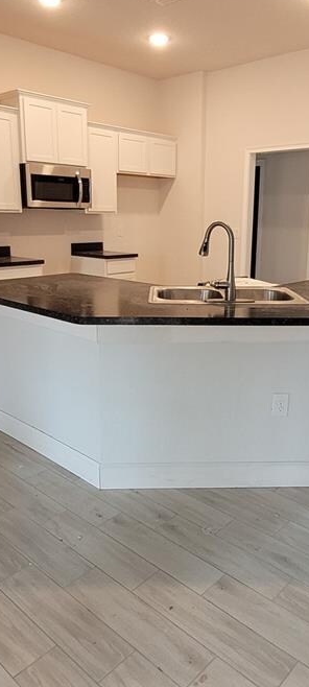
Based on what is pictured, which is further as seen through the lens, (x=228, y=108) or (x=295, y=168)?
(x=295, y=168)

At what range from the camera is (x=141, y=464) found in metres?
2.37

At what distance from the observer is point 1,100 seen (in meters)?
4.41

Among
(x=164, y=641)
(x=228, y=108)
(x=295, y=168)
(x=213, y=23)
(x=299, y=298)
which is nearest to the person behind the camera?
(x=164, y=641)

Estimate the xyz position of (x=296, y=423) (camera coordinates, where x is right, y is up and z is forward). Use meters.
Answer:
(0.67, -0.37, 2.29)

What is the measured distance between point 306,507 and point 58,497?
1.13 meters

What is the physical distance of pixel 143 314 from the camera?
6.65 feet

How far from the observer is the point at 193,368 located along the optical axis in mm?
2222

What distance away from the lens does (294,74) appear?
467cm

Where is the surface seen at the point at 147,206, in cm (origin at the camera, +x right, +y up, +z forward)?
(-7, 169, 602)

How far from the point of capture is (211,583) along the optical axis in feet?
5.88

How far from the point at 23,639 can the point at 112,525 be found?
59 centimetres

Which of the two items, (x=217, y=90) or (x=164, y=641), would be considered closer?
(x=164, y=641)

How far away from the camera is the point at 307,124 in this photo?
15.3 feet

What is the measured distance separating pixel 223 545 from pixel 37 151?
12.2 feet

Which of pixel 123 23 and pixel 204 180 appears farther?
pixel 204 180

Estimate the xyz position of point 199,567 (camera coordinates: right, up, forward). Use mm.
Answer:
(174, -834, 1871)

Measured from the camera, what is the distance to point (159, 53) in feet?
15.7

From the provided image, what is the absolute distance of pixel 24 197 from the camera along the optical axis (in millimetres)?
4504

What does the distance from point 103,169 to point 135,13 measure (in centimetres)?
154

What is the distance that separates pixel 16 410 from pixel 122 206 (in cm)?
351

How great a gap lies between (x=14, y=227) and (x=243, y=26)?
272 cm

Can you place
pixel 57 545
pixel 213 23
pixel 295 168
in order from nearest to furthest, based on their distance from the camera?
1. pixel 57 545
2. pixel 213 23
3. pixel 295 168
